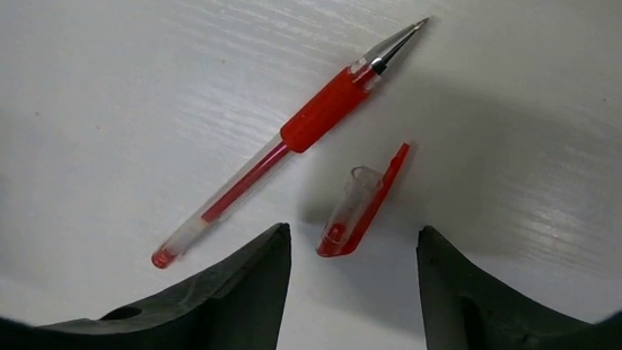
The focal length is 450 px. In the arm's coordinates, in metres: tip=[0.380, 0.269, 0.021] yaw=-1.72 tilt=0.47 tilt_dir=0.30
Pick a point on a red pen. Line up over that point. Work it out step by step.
Red pen: pixel (296, 134)
Spot straight below the gripper: (354, 232)
Error right in the picture ~ -0.016 m
Error up in the picture ~ 0.035 m
Picture right, in the arm's axes = (cos(yaw), sin(yaw)) = (cos(-1.72), sin(-1.72)) = (-0.149, -0.989)
Picture up, in the arm's axes = (-sin(yaw), cos(yaw)) = (0.989, -0.149)
Move = error right * picture right + error up * picture up = -0.016 * (-0.149, -0.989) + 0.035 * (0.989, -0.149) = (0.037, 0.011) m
New position = tip + move = (0.380, 0.269) + (0.037, 0.011) = (0.417, 0.280) m
Distance to move = sqrt(0.037**2 + 0.011**2) = 0.039 m
Lined up before the move (within 0.02 m)? 0.039 >= 0.02, so no
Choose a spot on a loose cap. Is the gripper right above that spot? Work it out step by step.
Loose cap: pixel (360, 200)
Spot straight below the gripper: (354, 232)
Error right in the picture ~ 0.002 m
Error up in the picture ~ 0.011 m
Picture right, in the arm's axes = (cos(yaw), sin(yaw)) = (cos(-1.72), sin(-1.72)) = (-0.149, -0.989)
Picture up, in the arm's axes = (-sin(yaw), cos(yaw)) = (0.989, -0.149)
Move = error right * picture right + error up * picture up = 0.002 * (-0.149, -0.989) + 0.011 * (0.989, -0.149) = (0.011, -0.004) m
New position = tip + move = (0.380, 0.269) + (0.011, -0.004) = (0.391, 0.265) m
Distance to move = sqrt(0.011**2 + (-0.004)**2) = 0.012 m
Lined up (within 0.02 m)? 0.012 < 0.02, so yes
